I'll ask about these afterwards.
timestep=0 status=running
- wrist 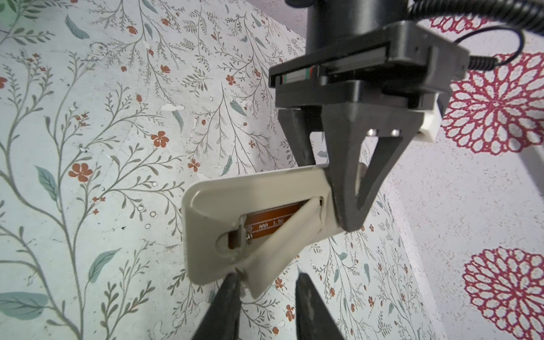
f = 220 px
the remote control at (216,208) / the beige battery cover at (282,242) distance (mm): 42
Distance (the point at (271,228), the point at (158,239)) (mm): 146
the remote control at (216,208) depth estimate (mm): 97
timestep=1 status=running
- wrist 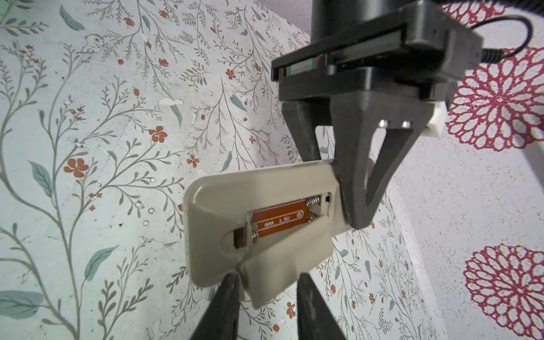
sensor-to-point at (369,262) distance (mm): 431
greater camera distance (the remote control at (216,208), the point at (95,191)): point at (95,191)
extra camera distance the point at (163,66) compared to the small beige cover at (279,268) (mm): 160
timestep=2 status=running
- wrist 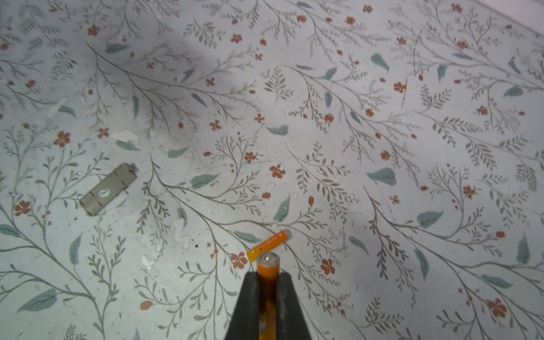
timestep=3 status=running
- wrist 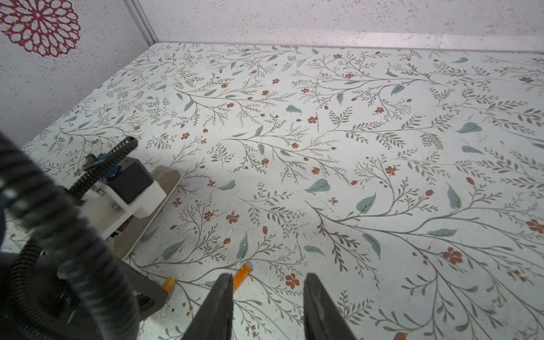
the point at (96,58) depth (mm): 634
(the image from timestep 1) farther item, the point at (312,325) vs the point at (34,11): point at (34,11)
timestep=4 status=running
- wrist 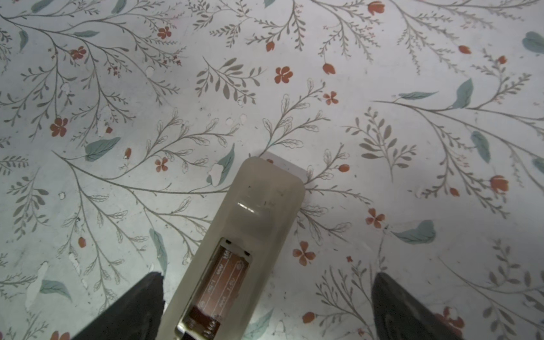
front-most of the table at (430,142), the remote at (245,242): remote
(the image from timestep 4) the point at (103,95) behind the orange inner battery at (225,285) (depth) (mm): 60
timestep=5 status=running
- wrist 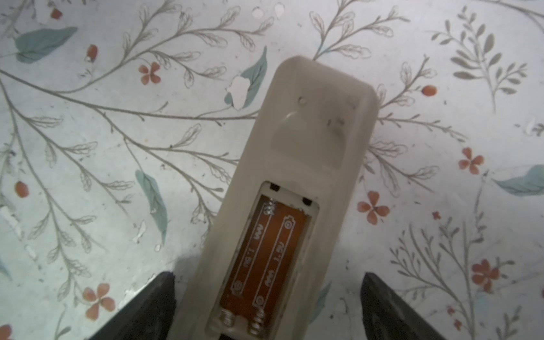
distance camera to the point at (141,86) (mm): 108
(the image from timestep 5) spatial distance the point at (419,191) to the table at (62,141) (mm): 177
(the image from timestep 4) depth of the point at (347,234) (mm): 153
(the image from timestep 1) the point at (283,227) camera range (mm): 117
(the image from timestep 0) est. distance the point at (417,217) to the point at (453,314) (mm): 218
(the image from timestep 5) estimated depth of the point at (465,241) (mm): 105
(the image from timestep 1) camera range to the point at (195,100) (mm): 285
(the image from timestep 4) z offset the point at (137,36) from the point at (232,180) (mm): 40
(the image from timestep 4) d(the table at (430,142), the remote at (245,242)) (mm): 150
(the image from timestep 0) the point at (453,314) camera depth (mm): 543
